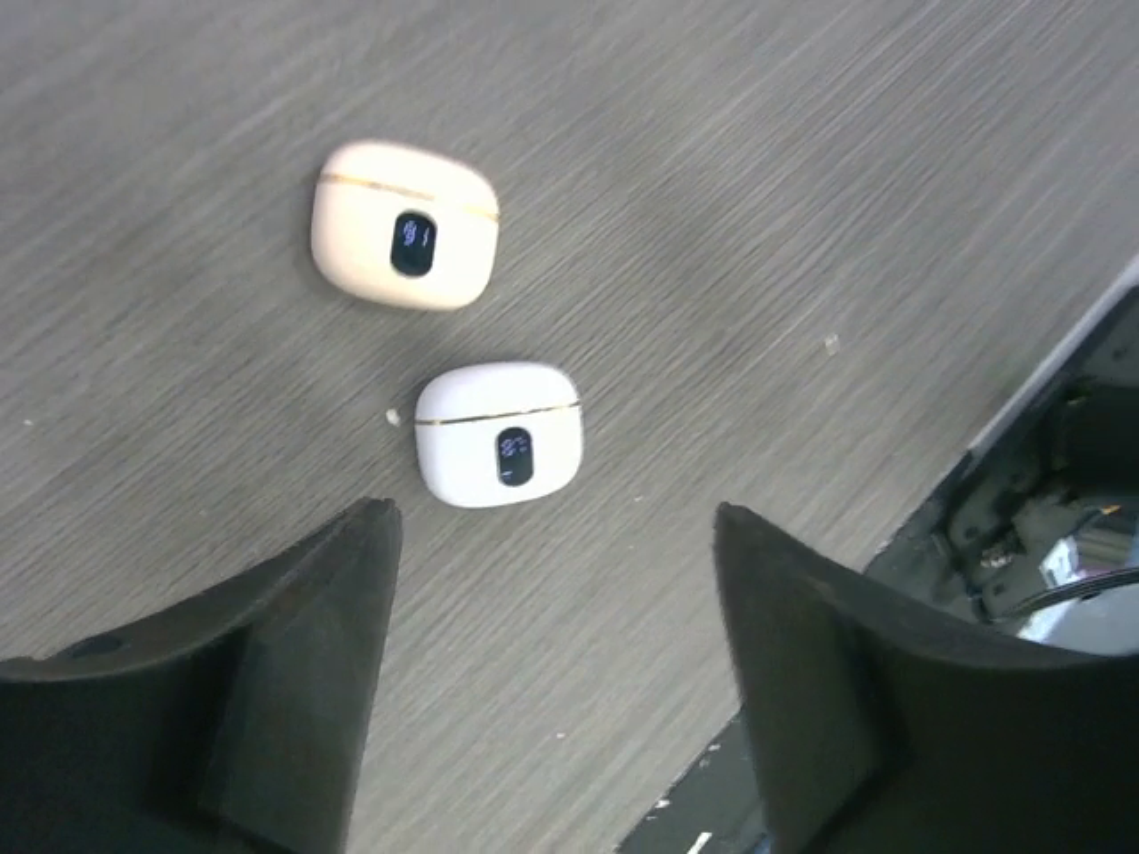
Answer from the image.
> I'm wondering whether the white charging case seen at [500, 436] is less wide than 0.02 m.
no
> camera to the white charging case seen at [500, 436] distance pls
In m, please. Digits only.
0.21
